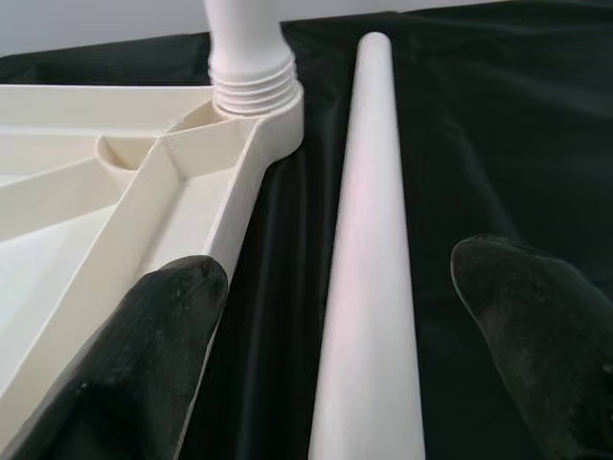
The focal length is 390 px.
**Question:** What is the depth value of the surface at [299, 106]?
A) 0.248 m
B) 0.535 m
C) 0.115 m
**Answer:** A) 0.248 m

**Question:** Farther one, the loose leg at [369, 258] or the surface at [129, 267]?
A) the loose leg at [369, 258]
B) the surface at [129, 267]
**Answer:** B) the surface at [129, 267]

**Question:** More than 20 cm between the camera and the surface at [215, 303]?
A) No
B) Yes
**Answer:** A) No

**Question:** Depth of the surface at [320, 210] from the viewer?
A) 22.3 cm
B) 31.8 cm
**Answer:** A) 22.3 cm

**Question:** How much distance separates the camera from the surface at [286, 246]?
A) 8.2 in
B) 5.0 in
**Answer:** A) 8.2 in

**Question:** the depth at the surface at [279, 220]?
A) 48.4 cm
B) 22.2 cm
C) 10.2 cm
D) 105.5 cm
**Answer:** B) 22.2 cm

